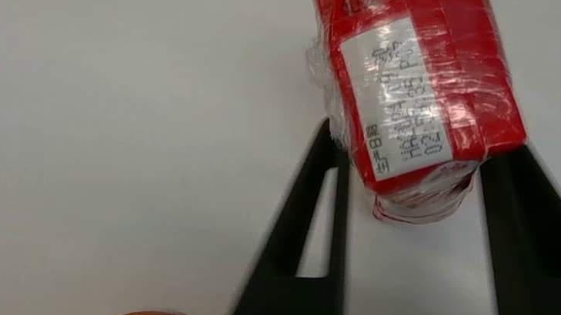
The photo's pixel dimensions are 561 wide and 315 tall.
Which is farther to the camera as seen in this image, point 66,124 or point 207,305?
point 66,124

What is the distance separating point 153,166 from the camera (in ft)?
0.644

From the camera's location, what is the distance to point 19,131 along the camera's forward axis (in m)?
0.210

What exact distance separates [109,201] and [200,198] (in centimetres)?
3.4

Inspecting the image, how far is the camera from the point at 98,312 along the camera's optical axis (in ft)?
0.607

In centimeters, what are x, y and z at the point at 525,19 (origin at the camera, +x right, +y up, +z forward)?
(9.9, 5.6, 18.7)

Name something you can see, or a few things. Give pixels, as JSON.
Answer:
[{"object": "milk", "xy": [414, 64]}]

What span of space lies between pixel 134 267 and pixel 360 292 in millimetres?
81

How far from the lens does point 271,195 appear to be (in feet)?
0.609

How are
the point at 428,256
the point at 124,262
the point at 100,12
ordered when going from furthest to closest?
the point at 100,12 > the point at 124,262 > the point at 428,256

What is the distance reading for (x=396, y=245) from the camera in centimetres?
16.6

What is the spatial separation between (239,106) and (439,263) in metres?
0.095

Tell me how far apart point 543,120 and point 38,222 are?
7.58 inches

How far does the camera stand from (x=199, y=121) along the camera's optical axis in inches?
7.82

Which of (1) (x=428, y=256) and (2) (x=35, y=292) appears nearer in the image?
(1) (x=428, y=256)

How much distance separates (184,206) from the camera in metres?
0.189

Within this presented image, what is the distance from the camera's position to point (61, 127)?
0.681ft

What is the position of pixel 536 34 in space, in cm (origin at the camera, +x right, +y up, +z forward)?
(10.3, 5.0, 18.4)
